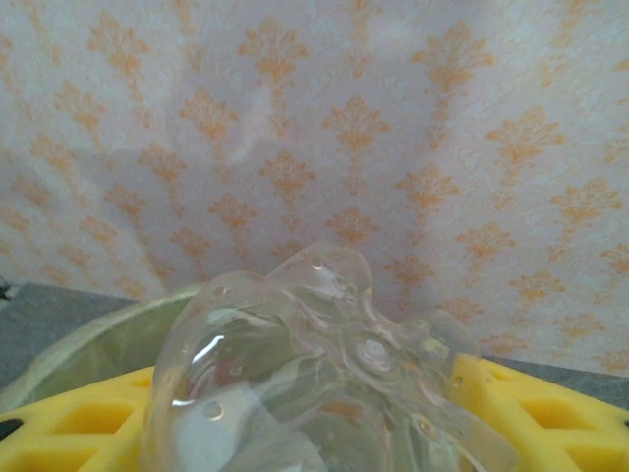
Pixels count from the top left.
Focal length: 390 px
- What depth would a depth sensor at the camera report for the spot at pixel (25,336)? Reply in plain English.
- I'd estimate 598 millimeters.
- What depth would a depth sensor at the camera report for the spot at pixel (498,405)? Reply in plain English.
- I'd say 67 millimeters.
- Say the depth of the spot at pixel (142,189). Reply in plain English.
- It's roughly 457 millimeters from the lens.
- Which one is farther, camera-wise: the spot at pixel (586,344) or the spot at pixel (471,83)? Reply in plain English.
- I'd go with the spot at pixel (586,344).
